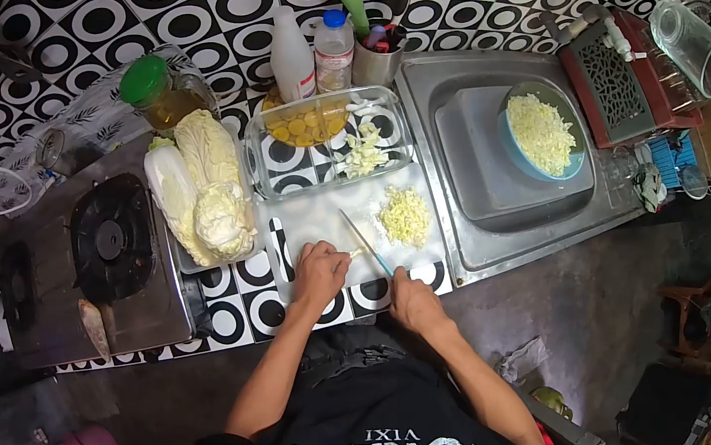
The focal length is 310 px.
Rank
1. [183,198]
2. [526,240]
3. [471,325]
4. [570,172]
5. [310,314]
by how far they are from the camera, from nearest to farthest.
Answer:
[183,198] → [310,314] → [570,172] → [526,240] → [471,325]

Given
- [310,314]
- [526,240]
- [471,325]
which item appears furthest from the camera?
[471,325]

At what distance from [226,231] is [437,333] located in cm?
32.5

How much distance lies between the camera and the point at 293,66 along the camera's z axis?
43.9 cm

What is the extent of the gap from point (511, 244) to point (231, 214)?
20.91 inches

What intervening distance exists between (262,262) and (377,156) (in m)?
0.292

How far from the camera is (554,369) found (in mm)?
1360

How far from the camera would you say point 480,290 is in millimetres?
1390

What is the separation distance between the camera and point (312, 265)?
1.582 feet

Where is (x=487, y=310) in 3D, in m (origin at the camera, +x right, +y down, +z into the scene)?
(0.665, 0.428, 1.390)

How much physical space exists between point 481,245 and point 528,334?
3.928 feet

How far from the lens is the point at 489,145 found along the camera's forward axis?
1.860 feet

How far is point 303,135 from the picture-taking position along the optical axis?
571mm

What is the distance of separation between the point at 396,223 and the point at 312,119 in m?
0.260

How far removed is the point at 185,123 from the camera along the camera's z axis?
0.419m

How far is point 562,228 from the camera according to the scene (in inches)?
23.51

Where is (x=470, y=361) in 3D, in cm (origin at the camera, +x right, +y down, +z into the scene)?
(16.1, 18.8, 36.8)

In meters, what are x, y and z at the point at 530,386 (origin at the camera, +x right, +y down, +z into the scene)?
(0.996, 0.893, 1.326)

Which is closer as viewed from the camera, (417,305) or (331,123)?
(417,305)

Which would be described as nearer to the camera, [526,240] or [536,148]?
[536,148]

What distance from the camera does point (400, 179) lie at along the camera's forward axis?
582 mm

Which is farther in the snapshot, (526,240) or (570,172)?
(526,240)

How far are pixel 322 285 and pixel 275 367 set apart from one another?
0.496 feet
